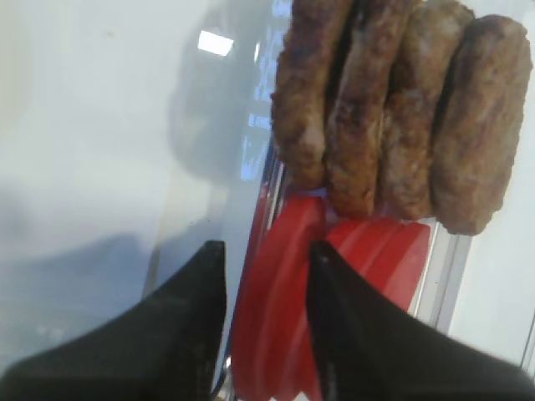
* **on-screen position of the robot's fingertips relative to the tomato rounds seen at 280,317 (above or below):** Above.
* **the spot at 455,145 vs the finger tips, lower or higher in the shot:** Higher.
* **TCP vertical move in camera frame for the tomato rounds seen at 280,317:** Down.
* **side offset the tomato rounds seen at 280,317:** 4 mm to the right.
